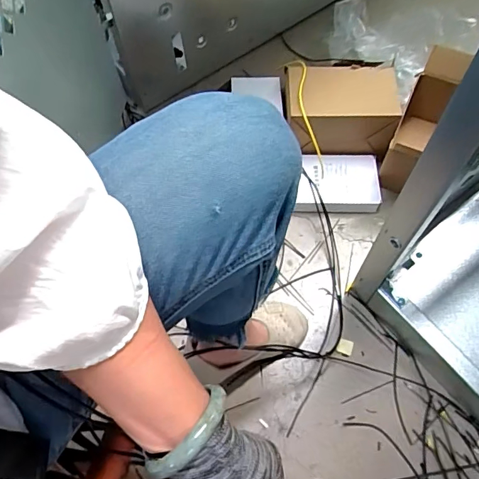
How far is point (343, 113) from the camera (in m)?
0.799
